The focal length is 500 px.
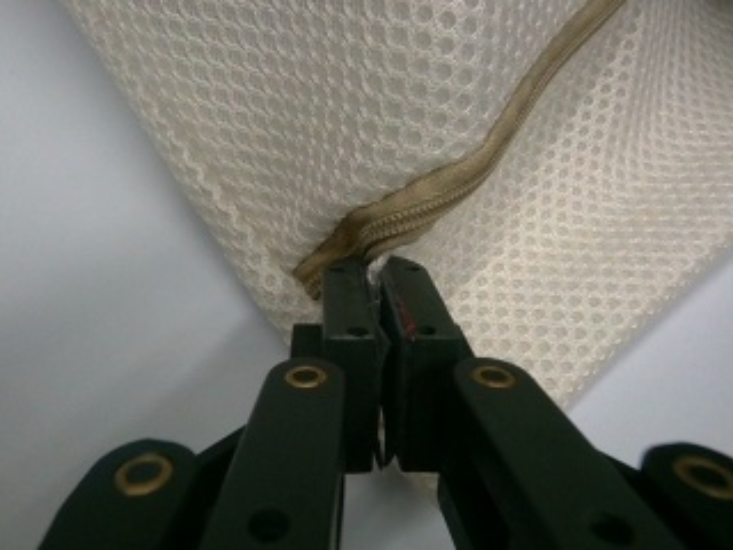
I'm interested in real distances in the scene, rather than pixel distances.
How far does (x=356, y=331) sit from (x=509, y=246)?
0.200 feet

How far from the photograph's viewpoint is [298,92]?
0.11 metres

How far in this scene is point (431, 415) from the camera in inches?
3.02

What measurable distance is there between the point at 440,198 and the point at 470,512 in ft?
0.21

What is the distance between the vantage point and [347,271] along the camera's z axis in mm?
95

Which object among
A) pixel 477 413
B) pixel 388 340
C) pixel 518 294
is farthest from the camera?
pixel 518 294

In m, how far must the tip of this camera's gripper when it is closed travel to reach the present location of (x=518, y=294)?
0.04

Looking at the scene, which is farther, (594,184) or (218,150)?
(594,184)

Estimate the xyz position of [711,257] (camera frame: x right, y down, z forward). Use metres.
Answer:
(0.098, -0.005, 0.151)

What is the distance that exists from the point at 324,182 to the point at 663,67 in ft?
0.41

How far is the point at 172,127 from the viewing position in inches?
3.90

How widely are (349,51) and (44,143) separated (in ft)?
0.27

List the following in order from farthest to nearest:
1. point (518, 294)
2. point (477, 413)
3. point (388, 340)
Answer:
point (518, 294), point (388, 340), point (477, 413)

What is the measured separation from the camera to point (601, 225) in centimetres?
14.8

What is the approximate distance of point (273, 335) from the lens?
11.2 centimetres

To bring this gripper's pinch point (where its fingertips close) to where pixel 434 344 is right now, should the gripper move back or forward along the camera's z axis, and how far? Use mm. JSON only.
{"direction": "back", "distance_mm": 39}

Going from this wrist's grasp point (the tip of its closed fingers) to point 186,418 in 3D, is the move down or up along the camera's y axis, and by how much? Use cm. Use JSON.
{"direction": "down", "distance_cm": 2.5}

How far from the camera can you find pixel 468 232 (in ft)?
0.38

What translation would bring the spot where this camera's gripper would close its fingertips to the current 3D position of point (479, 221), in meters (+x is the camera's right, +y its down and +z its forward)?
(0.027, -0.020, 0.006)

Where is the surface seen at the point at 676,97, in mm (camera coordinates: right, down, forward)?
(98, -56, 167)

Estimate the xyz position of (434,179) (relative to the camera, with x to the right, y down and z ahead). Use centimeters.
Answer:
(1.4, -2.1, 11.0)

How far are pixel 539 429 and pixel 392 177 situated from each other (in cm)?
6.3

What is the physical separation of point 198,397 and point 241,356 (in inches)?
0.53

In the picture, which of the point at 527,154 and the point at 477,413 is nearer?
the point at 477,413

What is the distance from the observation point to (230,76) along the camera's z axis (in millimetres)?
110

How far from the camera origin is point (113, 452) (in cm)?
5.8

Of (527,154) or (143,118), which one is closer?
(143,118)
